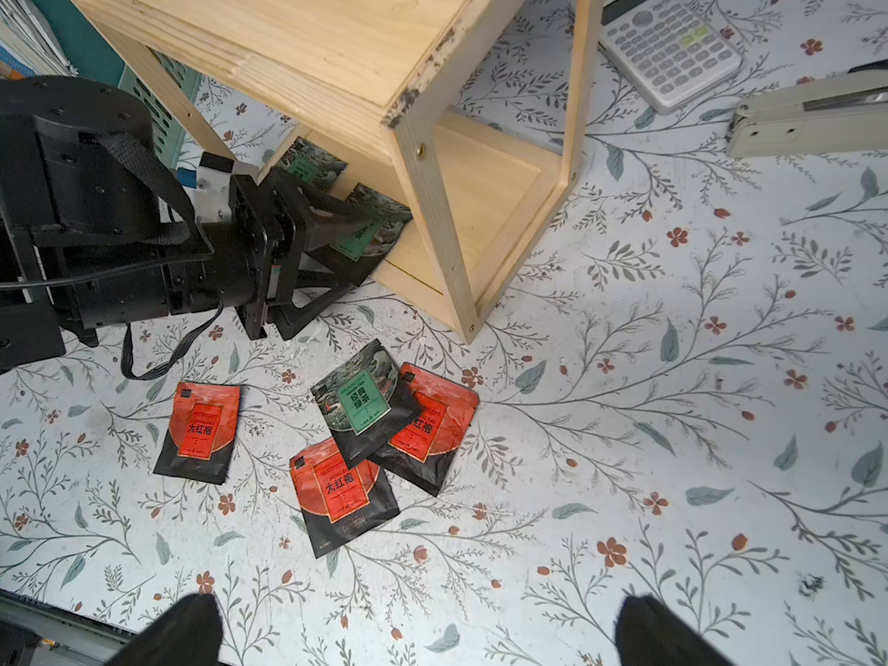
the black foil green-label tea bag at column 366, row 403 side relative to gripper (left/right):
Left
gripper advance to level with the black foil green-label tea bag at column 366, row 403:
27.3 centimetres
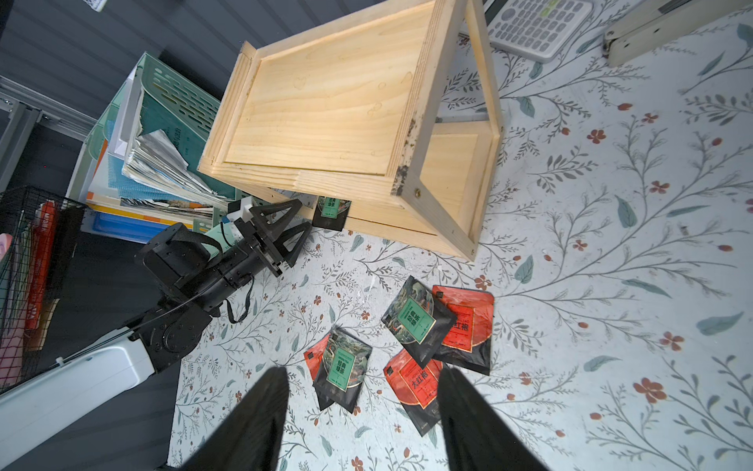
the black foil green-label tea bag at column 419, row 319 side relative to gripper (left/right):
Right
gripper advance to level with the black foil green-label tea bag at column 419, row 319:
21.3 centimetres
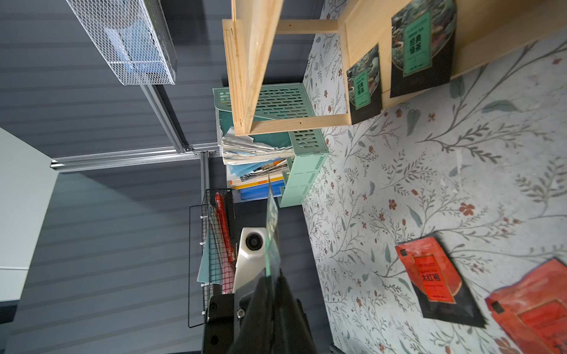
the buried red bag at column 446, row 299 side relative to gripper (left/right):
Right
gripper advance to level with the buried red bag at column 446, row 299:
9.1 centimetres
